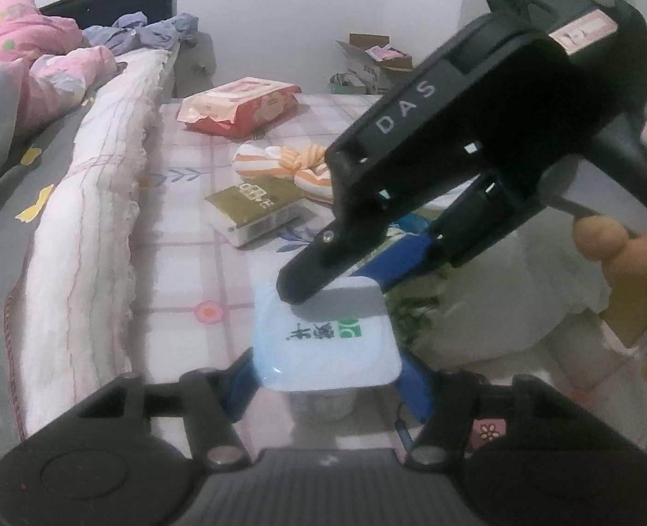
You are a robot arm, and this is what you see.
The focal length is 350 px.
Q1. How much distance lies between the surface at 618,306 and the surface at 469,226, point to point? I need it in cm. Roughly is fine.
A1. approx. 22 centimeters

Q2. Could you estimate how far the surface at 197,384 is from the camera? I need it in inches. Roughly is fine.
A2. approx. 4 inches

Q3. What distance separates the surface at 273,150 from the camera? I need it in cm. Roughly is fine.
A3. approx. 35 centimeters

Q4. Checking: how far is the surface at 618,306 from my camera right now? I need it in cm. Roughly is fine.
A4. approx. 23 centimeters

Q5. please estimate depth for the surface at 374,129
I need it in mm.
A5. approx. 86 millimeters

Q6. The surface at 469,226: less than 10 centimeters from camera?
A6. no

